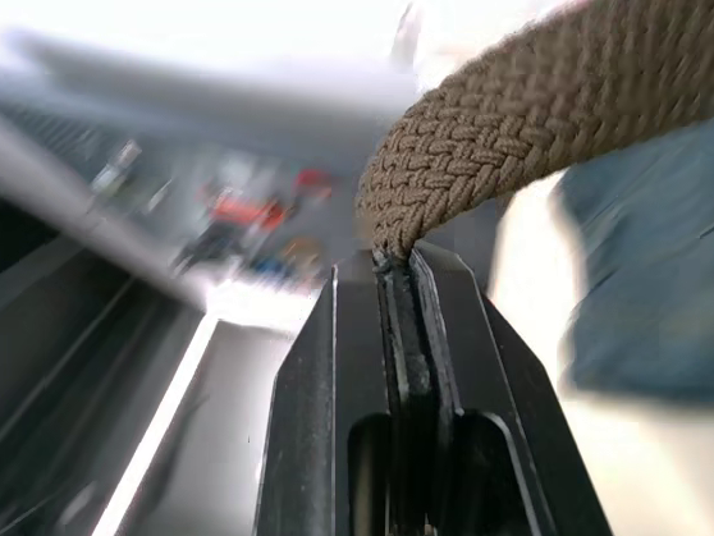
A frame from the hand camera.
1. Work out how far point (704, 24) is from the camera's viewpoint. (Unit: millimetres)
69 mm
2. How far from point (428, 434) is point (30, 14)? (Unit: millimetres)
1147 mm
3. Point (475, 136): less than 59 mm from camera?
nope
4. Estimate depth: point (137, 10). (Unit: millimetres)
867 mm
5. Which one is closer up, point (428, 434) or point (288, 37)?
point (428, 434)
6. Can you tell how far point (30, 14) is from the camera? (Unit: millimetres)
909 mm
